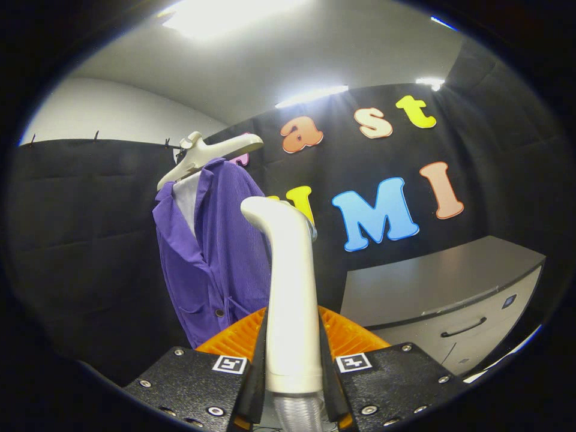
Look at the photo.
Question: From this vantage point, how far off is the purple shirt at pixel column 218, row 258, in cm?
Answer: 38.5 centimetres.

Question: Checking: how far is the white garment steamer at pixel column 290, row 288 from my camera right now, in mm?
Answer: 114 millimetres.

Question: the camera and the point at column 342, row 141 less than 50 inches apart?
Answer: Yes.

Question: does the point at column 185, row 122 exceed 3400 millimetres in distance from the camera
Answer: No.

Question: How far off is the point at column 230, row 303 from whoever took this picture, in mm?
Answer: 360 millimetres.

